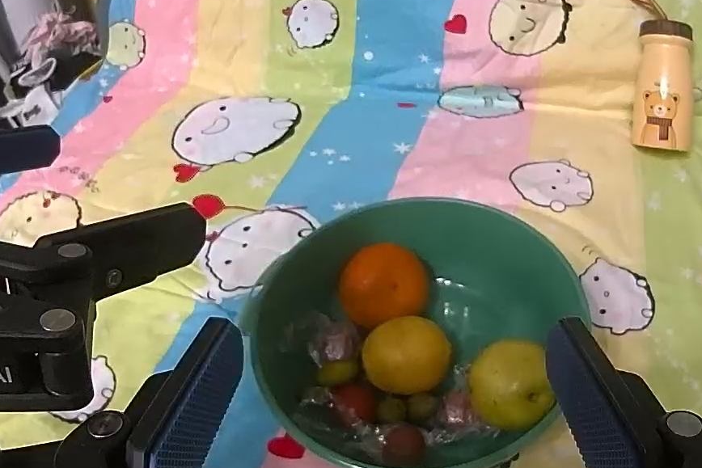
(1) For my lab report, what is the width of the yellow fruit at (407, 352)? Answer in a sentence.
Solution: I'd put it at 5.8 cm.
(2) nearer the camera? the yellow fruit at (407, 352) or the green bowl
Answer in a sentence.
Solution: The closer one is the yellow fruit.
